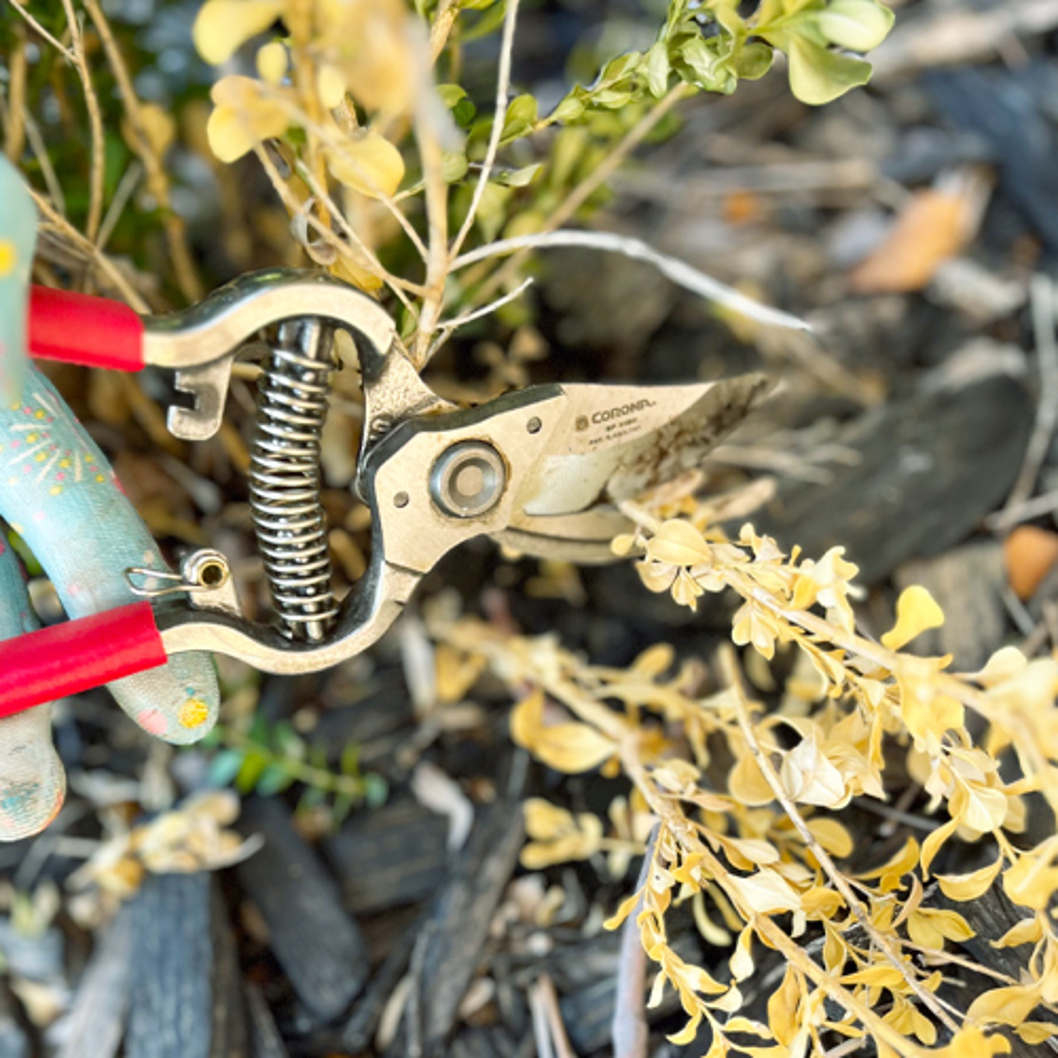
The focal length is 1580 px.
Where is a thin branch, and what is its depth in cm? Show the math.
Pixel: (817, 847)
Opposite edges: (720, 648), (949, 1029)
Span in the image = sqrt((949 - 720)^2 + (1029 - 648)^2) = 445 px
Real span: about 9.5 cm
Depth = focal length * real span / span in the image = 1580 * 9.5 / 445 = 33.7 cm
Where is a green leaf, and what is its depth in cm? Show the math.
Pixel: (822, 73)
Opposite edges: (790, 64), (866, 81)
Span in the image = sqrt((866 - 790)^2 + (81 - 64)^2) = 78 px
Real span: about 1.5 cm
Depth = focal length * real span / span in the image = 1580 * 1.5 / 78 = 30.4 cm
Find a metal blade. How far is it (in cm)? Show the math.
Pixel: (629, 443)
Opposite edges: (517, 498), (767, 379)
Span in the image = sqrt((767 - 517)^2 + (498 - 379)^2) = 277 px
Real span: about 5.9 cm
Depth = focal length * real span / span in the image = 1580 * 5.9 / 277 = 33.7 cm
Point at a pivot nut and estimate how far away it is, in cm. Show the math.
Pixel: (468, 479)
Opposite edges: (439, 508), (496, 451)
Span in the image = sqrt((496 - 439)^2 + (508 - 451)^2) = 81 px
Real span: about 1.6 cm
Depth = focal length * real span / span in the image = 1580 * 1.6 / 81 = 31.2 cm
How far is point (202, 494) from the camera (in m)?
0.436
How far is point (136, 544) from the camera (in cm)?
32.0
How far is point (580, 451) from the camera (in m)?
0.333
